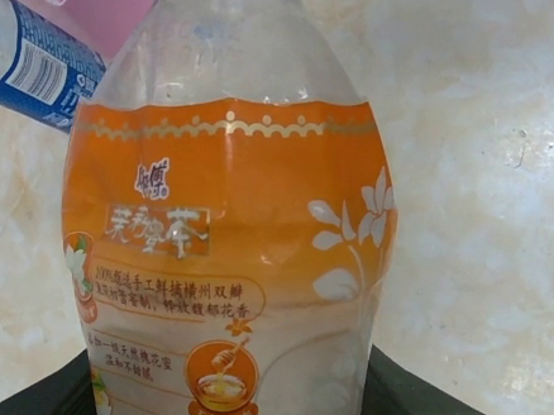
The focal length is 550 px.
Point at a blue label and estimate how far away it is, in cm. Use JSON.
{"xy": [53, 77], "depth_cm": 29.3}
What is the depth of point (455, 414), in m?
0.089
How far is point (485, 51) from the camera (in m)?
0.312
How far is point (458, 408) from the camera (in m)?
0.091
